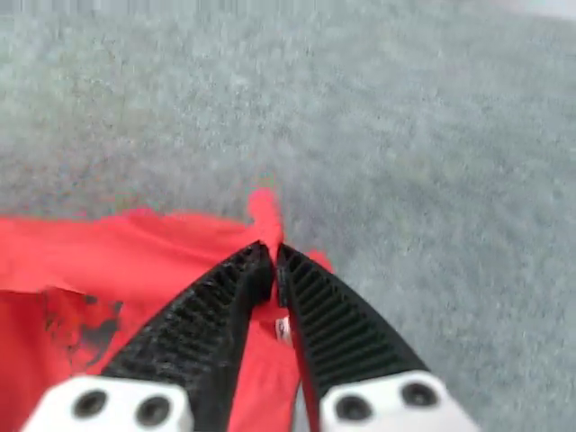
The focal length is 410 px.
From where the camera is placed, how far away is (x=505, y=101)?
0.358 metres

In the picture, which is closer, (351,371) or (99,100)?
(351,371)

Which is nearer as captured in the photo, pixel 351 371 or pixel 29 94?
pixel 351 371

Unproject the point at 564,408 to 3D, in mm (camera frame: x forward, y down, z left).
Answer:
(318, 156, -222)

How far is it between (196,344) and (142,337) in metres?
0.013

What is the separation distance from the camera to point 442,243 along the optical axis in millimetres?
331

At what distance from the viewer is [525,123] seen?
356 millimetres

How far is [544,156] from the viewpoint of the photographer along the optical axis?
35.3 centimetres

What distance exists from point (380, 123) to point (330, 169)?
0.194 feet

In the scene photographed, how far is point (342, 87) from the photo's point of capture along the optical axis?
13.55 inches

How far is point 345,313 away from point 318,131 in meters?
0.250

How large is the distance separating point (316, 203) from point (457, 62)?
0.593ft

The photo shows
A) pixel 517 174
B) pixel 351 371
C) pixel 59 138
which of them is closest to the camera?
pixel 351 371

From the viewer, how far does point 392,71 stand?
35.2 cm

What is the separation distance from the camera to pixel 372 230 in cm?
32.7

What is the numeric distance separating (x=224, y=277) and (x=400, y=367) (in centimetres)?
5.3

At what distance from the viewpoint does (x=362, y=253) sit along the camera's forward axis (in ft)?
1.059

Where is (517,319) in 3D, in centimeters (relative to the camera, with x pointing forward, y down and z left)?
(32.6, 8.7, -18.7)

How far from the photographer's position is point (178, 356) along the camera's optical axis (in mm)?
88

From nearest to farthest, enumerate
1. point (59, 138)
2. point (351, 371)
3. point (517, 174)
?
point (351, 371)
point (59, 138)
point (517, 174)

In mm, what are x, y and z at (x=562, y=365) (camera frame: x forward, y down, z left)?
(323, 124, -222)

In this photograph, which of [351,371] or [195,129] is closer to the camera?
[351,371]

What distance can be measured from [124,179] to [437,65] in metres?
0.279
